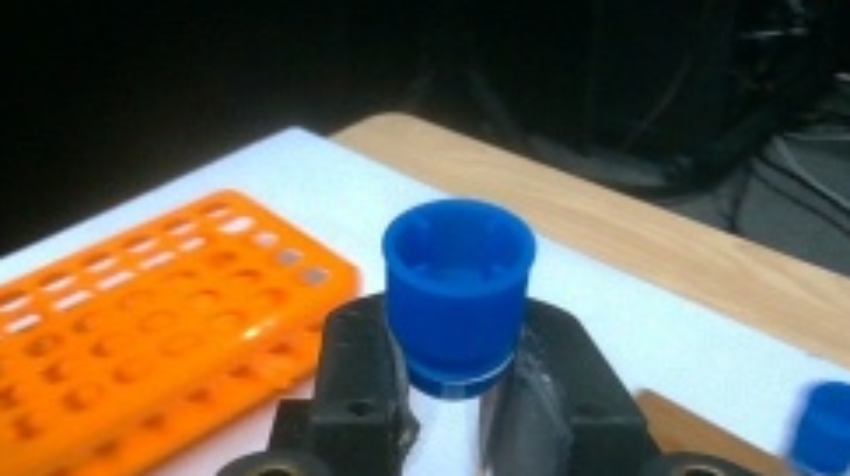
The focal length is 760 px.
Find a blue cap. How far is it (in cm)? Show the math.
Position in the image: (456, 243)
Opposite edges: (458, 201), (458, 397)
Size in the image = 397 − 201 = 196 px
Real size ≈ 2.0 cm
Depth = focal length × real size / size in the image = 760 × 2.0 / 196 = 7.8 cm
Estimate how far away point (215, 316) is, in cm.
33.7
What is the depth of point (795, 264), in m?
0.433
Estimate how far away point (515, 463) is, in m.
0.085
